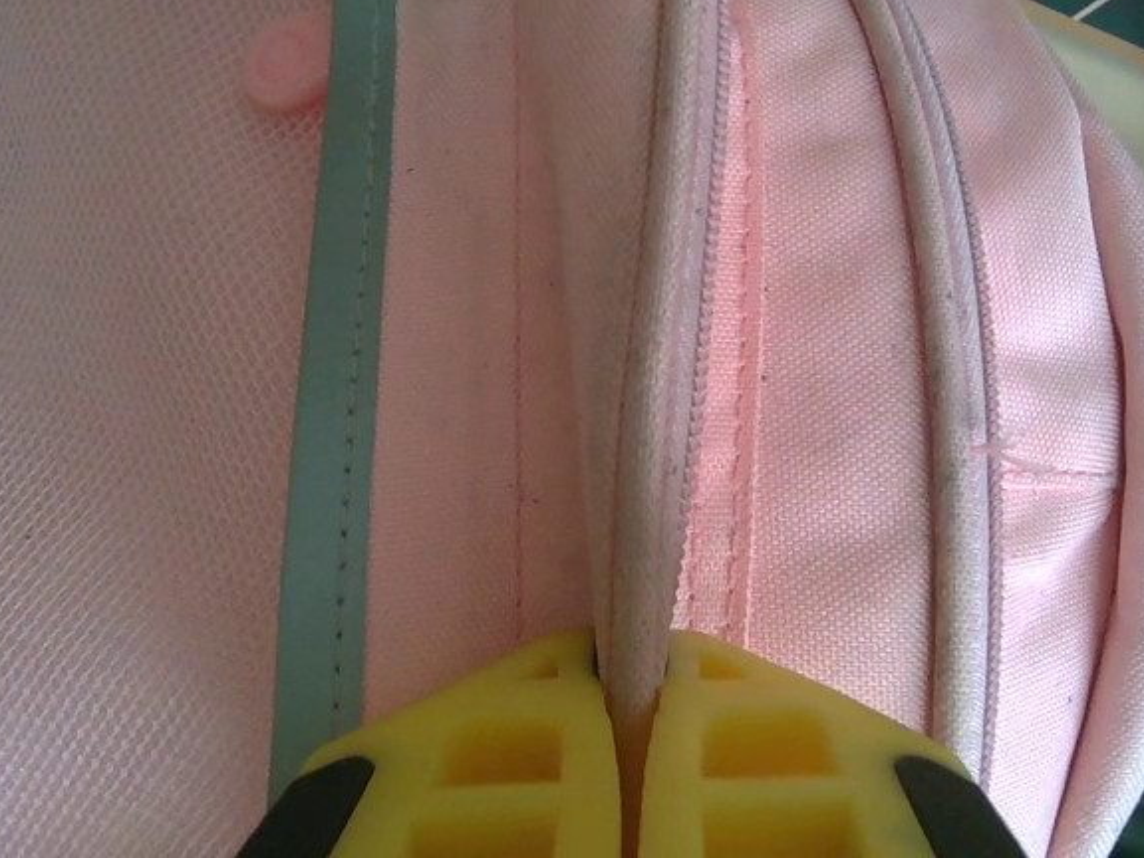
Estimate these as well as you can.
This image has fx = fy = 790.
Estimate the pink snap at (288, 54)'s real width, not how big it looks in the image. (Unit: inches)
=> About 0.4 inches across.
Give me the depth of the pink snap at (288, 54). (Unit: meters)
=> Depth: 0.100 meters.
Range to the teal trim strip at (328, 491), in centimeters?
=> The teal trim strip at (328, 491) sits about 9.3 centimeters away.
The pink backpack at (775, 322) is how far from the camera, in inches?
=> Somewhere near 4.3 inches.
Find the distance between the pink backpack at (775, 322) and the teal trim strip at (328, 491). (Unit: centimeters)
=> Best guess: 6.3 centimeters.
